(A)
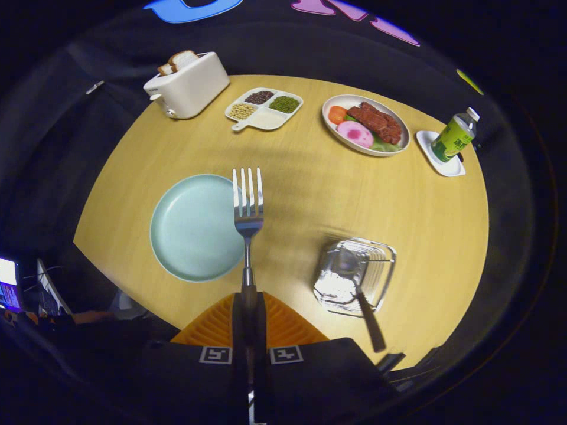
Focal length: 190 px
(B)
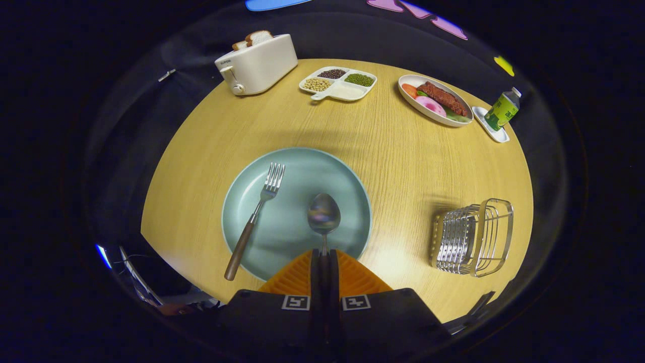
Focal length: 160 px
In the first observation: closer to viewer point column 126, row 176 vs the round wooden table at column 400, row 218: The round wooden table at column 400, row 218
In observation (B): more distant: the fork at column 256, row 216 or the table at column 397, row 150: The table
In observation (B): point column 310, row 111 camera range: 11.6 inches
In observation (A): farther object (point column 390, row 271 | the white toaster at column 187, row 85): The white toaster at column 187, row 85
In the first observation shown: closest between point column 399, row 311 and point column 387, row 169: Point column 399, row 311
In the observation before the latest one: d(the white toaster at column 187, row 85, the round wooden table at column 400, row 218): 22.4 inches
